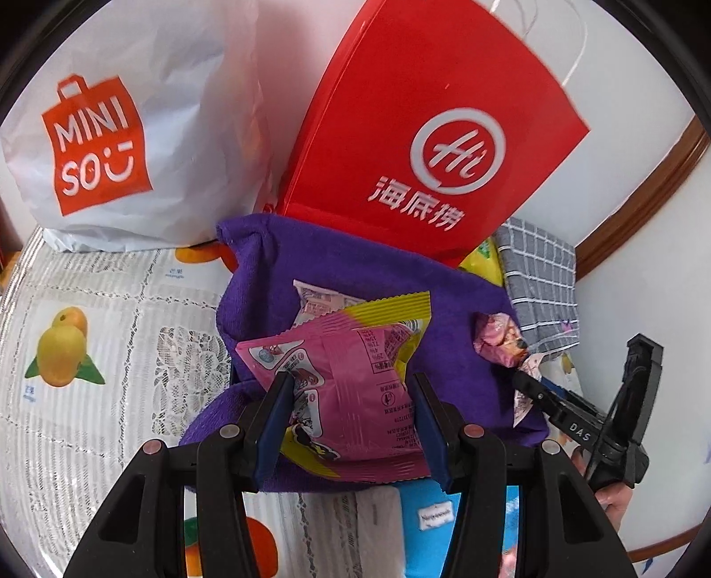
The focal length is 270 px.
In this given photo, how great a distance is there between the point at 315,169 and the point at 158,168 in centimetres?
11.8

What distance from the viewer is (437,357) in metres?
0.263

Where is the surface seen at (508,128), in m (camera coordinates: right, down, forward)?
(0.126, -0.144, 0.156)

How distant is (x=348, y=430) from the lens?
0.103m

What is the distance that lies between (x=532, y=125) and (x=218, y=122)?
23.4cm

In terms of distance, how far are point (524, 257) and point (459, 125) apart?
0.295m

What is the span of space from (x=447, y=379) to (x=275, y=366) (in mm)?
194

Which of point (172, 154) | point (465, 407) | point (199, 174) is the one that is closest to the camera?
point (172, 154)

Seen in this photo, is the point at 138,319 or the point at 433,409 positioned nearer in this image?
the point at 433,409

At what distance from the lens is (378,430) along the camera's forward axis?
0.103 m

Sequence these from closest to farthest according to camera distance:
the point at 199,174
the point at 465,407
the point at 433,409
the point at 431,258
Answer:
the point at 433,409 → the point at 199,174 → the point at 465,407 → the point at 431,258

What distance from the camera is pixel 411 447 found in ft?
0.351

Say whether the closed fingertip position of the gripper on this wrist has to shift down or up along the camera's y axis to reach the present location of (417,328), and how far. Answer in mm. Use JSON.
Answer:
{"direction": "up", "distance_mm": 26}

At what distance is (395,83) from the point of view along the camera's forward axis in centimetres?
13.1

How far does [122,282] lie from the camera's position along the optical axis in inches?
6.38

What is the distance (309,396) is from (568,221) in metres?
0.614

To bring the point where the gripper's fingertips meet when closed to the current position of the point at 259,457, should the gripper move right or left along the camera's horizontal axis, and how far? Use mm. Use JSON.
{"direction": "left", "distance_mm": 25}

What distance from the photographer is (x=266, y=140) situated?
19.3cm

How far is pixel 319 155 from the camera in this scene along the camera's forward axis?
0.181m

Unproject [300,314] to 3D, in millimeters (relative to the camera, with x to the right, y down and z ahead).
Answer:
(-37, 4, 199)

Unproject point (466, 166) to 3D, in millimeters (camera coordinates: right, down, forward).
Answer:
(97, -119, 192)

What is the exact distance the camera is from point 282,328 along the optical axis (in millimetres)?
206

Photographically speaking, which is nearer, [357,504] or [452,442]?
[452,442]

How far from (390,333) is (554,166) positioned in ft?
0.819

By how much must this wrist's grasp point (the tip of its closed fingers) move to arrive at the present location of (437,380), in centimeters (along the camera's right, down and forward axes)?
(8.3, 3.4, 11.7)

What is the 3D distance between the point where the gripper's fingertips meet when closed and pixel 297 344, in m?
0.034

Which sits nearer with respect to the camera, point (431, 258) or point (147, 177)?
point (147, 177)
